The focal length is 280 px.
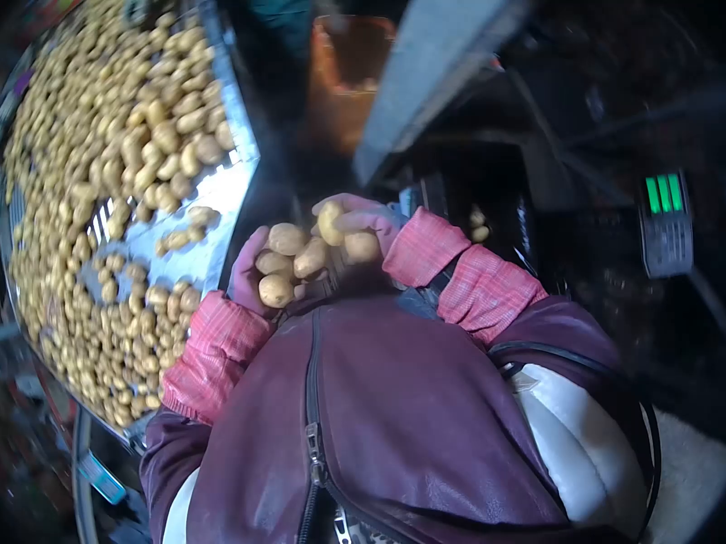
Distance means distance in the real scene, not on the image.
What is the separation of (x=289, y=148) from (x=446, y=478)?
3.579 ft

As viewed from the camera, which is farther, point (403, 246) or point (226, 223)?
point (226, 223)

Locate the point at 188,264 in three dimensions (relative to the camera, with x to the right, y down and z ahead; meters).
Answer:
(-0.324, -0.013, 0.445)

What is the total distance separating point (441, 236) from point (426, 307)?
3.60 inches

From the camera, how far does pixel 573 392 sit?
124mm

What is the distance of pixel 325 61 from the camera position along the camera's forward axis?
1.718 ft

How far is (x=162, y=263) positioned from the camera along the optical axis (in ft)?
1.41

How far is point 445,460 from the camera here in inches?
4.25

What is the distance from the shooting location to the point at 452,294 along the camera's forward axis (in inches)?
12.64

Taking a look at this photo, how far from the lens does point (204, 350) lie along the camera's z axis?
0.942 feet

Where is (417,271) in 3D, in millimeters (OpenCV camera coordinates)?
(67, 0, 343)

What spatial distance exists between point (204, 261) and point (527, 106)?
74.73 inches

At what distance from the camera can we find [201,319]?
30.1cm

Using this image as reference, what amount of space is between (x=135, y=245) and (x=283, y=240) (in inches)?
14.05

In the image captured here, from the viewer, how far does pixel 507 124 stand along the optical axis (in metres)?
1.29

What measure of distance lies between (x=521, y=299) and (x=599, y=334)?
0.11 meters

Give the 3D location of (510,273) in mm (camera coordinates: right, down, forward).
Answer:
(180, 1, 307)

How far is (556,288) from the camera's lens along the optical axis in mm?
778

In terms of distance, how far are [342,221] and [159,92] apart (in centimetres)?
42.5
